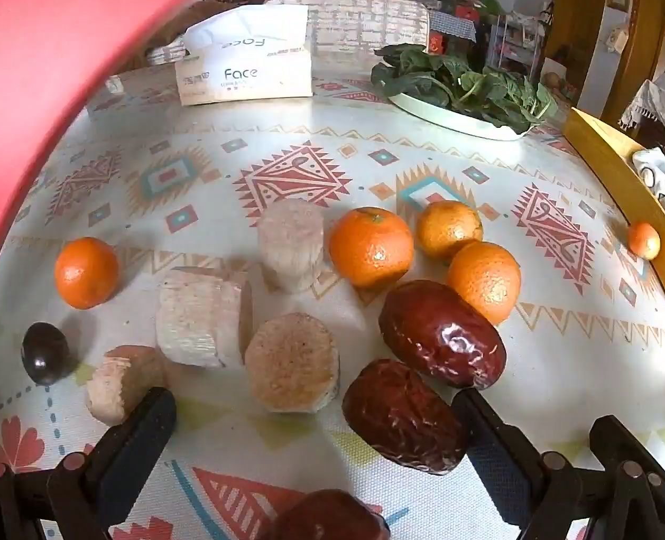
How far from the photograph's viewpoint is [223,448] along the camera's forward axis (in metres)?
0.096

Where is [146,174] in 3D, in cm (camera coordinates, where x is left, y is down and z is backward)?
(13.6, -7.4, -20.6)

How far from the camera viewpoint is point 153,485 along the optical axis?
8.3cm

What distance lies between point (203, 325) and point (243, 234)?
0.253 ft

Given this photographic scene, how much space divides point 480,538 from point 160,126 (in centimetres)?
37.6

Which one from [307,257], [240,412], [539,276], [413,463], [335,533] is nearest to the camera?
[335,533]

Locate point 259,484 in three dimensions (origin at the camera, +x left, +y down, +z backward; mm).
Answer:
(24, 71, -89)

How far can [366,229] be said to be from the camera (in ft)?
0.420

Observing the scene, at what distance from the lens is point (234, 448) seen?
0.097 metres

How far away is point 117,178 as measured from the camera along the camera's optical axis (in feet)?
0.671

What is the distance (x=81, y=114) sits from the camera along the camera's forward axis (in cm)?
33.9

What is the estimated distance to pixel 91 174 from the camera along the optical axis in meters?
0.213

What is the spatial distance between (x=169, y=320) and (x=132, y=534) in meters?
0.082

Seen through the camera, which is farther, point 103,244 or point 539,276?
point 539,276

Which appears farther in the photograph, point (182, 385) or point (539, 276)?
point (539, 276)

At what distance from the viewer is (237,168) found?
207 mm

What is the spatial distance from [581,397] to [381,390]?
0.353 feet

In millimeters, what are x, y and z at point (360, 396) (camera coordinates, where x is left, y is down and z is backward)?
(-9, 37, -91)

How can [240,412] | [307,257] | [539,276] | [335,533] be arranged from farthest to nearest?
1. [539,276]
2. [307,257]
3. [240,412]
4. [335,533]

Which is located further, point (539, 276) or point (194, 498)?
point (539, 276)

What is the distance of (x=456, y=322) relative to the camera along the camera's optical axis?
0.101m

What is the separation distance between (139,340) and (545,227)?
24.6 cm

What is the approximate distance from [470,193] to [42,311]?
0.900ft
